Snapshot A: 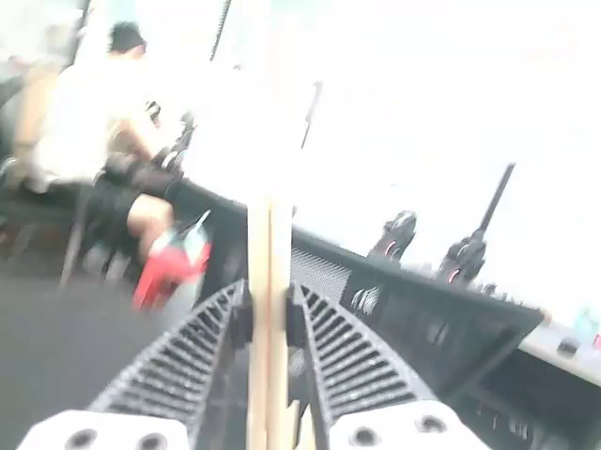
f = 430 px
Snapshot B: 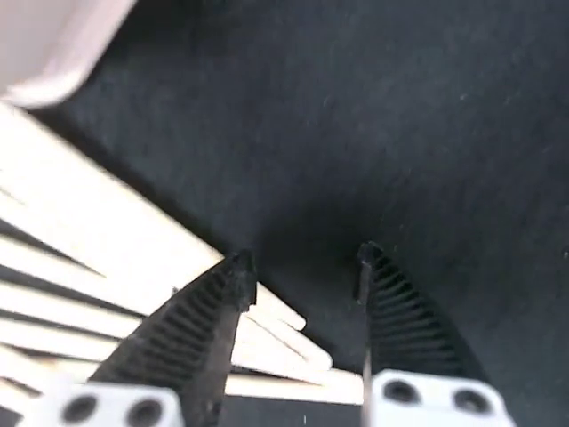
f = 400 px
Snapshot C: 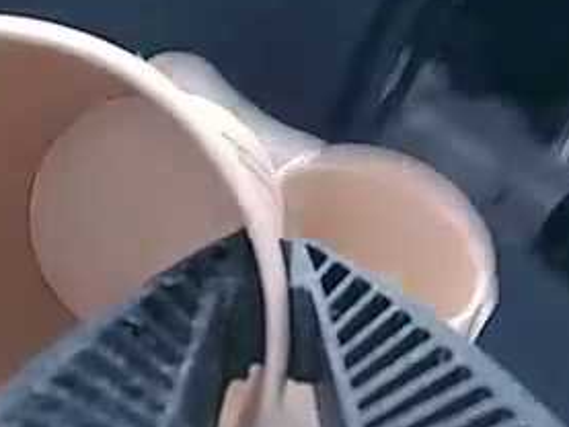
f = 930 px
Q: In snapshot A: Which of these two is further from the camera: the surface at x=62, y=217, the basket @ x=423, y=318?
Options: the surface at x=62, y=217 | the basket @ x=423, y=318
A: the surface at x=62, y=217
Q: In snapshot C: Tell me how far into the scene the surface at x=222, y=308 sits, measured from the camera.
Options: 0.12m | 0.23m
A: 0.12m
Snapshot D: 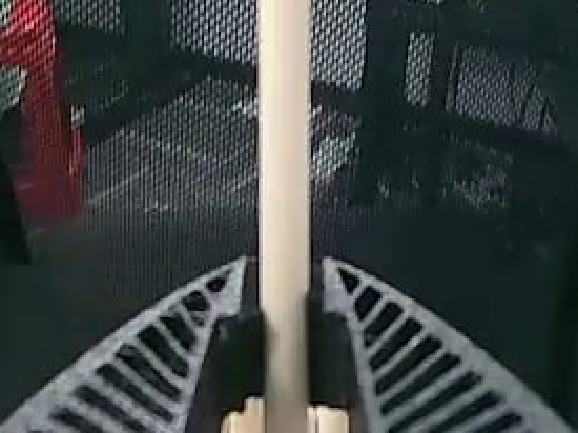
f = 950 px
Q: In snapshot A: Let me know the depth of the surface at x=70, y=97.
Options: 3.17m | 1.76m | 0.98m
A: 1.76m
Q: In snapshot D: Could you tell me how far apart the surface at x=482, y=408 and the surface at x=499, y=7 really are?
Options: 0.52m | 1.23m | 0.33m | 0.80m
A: 0.33m
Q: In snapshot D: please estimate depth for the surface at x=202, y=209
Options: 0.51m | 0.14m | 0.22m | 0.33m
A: 0.51m
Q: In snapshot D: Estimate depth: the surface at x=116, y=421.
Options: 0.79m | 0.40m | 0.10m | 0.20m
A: 0.10m
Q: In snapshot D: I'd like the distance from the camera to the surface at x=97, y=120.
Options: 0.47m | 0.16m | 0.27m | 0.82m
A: 0.47m
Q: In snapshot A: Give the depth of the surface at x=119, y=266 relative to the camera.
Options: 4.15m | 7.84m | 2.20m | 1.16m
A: 2.20m
